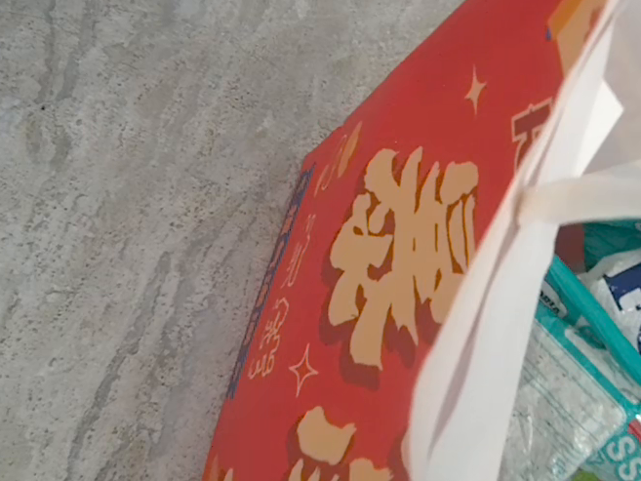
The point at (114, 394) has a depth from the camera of 31 centimetres.
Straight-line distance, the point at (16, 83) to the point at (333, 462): 26 centimetres.
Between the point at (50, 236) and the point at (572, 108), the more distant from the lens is the point at (50, 236).
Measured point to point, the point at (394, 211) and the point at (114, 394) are 21 centimetres apart.
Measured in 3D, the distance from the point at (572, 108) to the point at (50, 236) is 27 centimetres.
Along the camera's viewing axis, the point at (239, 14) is 35 centimetres out.
